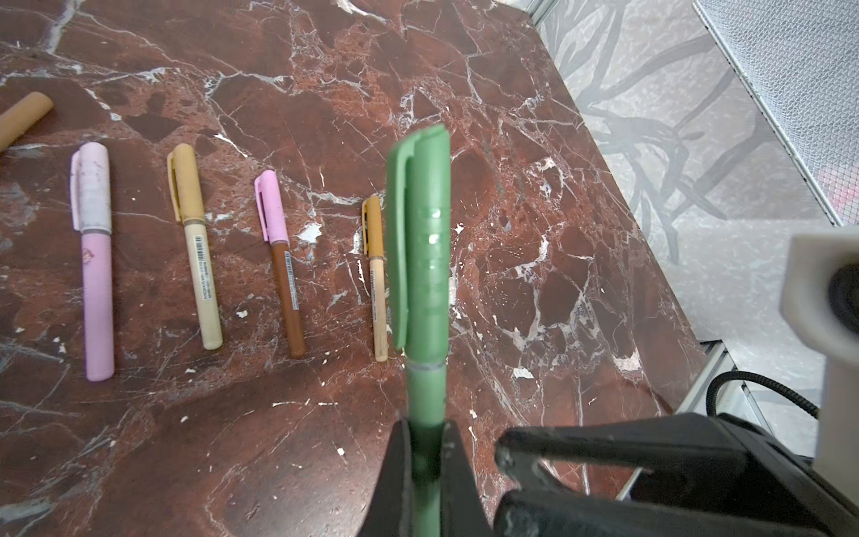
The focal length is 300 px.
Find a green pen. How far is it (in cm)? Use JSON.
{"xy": [418, 157], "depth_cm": 7.1}
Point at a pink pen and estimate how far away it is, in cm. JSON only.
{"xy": [91, 174], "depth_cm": 18.6}
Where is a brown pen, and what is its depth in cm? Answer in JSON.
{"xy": [266, 189], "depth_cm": 23.7}
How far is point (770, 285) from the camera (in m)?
0.488
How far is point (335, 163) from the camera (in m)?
0.288
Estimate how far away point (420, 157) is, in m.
0.070
